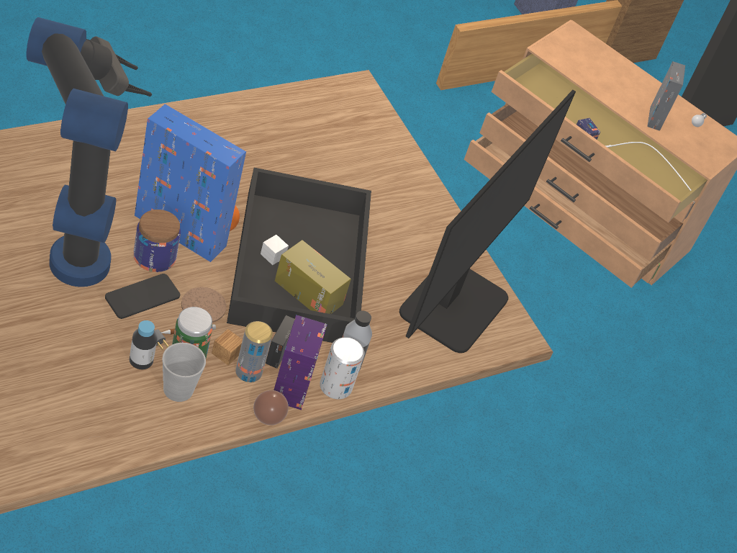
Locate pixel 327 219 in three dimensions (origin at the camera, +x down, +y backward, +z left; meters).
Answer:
(-0.124, -3.120, 0.089)

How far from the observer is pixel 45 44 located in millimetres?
2897

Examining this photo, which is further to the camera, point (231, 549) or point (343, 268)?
point (231, 549)

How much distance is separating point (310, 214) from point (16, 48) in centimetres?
171.6

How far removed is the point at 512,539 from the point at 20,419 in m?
1.480

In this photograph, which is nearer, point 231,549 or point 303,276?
point 303,276

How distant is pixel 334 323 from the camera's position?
285.6 cm

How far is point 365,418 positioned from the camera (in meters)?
3.778

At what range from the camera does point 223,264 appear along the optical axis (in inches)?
117.14

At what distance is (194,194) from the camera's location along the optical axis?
286.7cm

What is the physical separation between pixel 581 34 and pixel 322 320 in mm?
1834

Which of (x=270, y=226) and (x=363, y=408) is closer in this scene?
(x=363, y=408)

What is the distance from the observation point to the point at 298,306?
294.1 cm

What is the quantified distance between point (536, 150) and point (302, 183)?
0.539 m

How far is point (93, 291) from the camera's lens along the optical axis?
285.6 cm

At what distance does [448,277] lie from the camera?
277.4 cm

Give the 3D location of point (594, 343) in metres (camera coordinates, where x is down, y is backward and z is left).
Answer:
(0.193, -4.132, -0.654)
